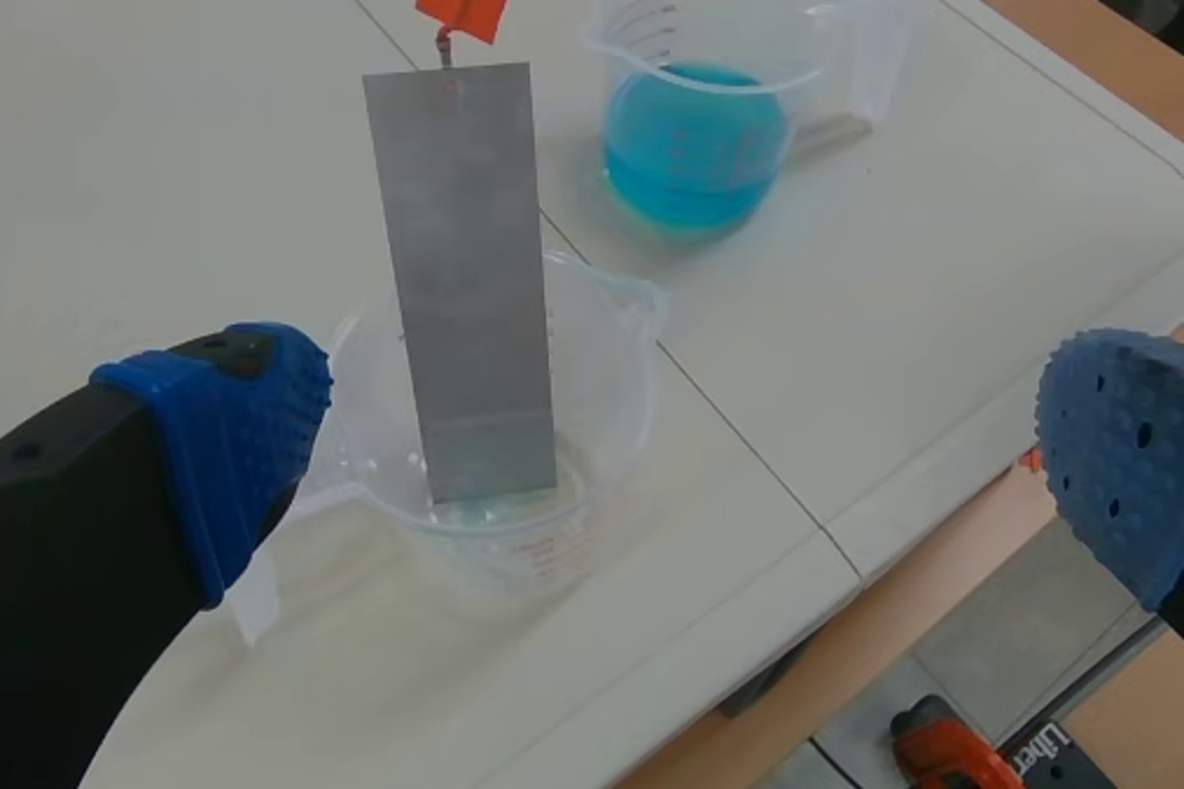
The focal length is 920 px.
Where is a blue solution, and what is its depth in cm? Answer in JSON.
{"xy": [692, 155], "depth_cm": 35.1}
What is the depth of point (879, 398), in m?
0.347
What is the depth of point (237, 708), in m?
0.280
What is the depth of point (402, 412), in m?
0.329
